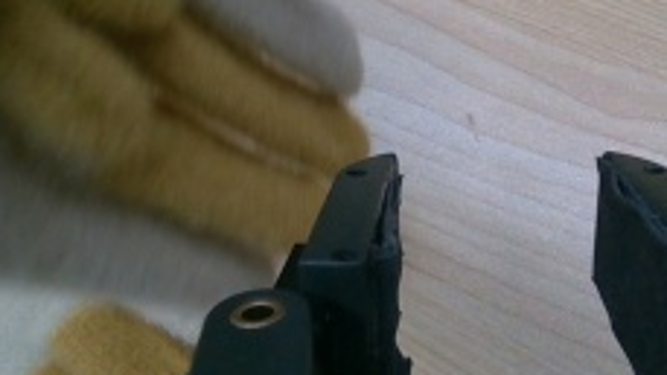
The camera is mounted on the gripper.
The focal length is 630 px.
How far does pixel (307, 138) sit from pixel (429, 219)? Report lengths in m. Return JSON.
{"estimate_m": 0.048}
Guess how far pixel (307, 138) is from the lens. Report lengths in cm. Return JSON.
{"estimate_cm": 14.7}
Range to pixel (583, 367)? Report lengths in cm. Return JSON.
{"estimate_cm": 15.0}
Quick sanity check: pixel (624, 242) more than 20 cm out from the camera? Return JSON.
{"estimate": false}
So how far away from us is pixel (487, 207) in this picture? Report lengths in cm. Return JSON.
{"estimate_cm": 17.3}
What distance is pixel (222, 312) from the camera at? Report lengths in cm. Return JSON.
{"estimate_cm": 7.3}
